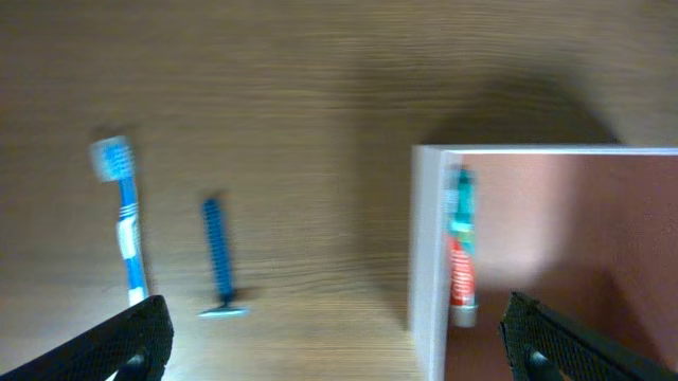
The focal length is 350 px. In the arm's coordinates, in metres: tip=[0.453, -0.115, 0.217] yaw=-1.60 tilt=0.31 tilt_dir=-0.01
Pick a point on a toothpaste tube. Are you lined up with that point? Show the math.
Toothpaste tube: at (460, 213)
Going straight down, the gripper lands at: (341, 191)
Error right in the picture ≈ 0.108 m
Error up in the picture ≈ -0.017 m
Picture right, in the arm's axes = (cos(yaw), sin(yaw)) = (cos(-1.60), sin(-1.60)) = (-0.029, -1.000)
Picture up, in the arm's axes = (-sin(yaw), cos(yaw)) = (1.000, -0.029)
Move = error right × picture right + error up × picture up = 0.108 × (-0.029, -1.000) + (-0.017) × (1.000, -0.029) = (-0.020, -0.108) m
Goal = tip + move = (0.453, -0.115) + (-0.020, -0.108) = (0.433, -0.223) m
Length of the move = √((-0.020)² + (-0.108)²) = 0.110 m
Lined up (within 0.02 m)? 0.110 ≥ 0.02, so no
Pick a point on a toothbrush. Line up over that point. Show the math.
Toothbrush: at (111, 149)
Going straight down, the gripper lands at: (341, 191)
Error right in the picture ≈ -0.209 m
Error up in the picture ≈ 0.036 m
Picture right, in the arm's axes = (cos(yaw), sin(yaw)) = (cos(-1.60), sin(-1.60)) = (-0.029, -1.000)
Picture up, in the arm's axes = (-sin(yaw), cos(yaw)) = (1.000, -0.029)
Move = error right × picture right + error up × picture up = -0.209 × (-0.029, -1.000) + 0.036 × (1.000, -0.029) = (0.042, 0.208) m
Goal = tip + move = (0.453, -0.115) + (0.042, 0.208) = (0.495, 0.093) m
Length of the move = √(0.042² + 0.208²) = 0.212 m
Lined up already (within 0.02 m)? 0.212 ≥ 0.02, so no
